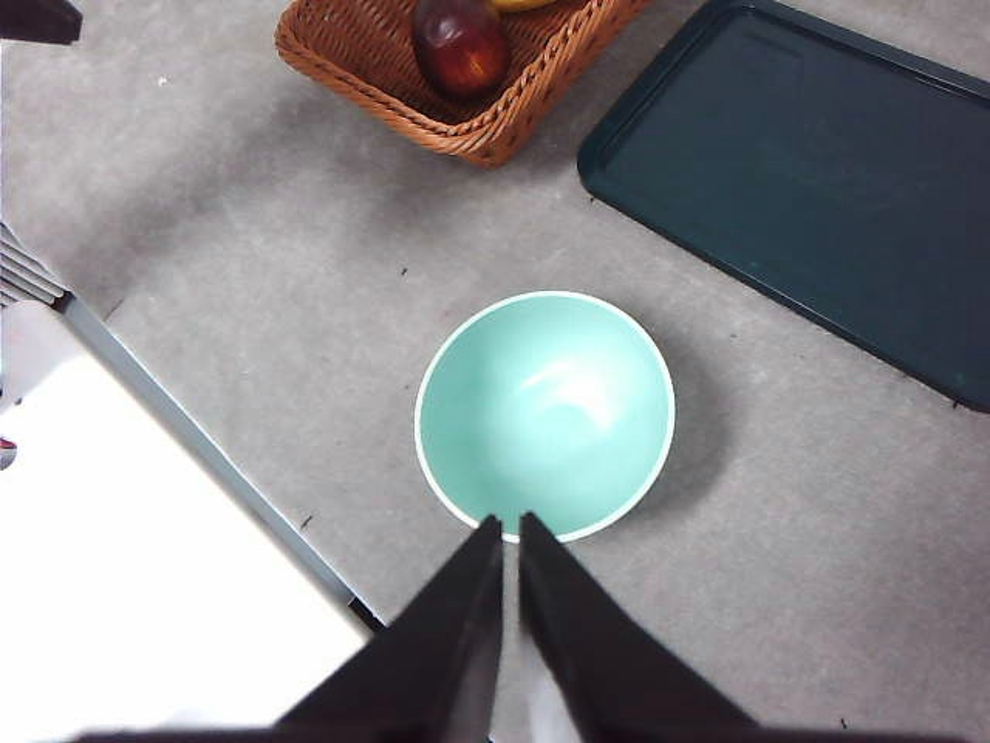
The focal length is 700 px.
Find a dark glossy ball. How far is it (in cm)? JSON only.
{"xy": [461, 44], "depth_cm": 41.1}
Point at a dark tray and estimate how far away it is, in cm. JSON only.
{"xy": [805, 172], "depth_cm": 38.1}
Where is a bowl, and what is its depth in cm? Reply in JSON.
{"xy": [545, 409], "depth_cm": 37.2}
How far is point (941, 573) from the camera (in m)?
0.30
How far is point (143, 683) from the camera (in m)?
0.37
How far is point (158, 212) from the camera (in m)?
0.50
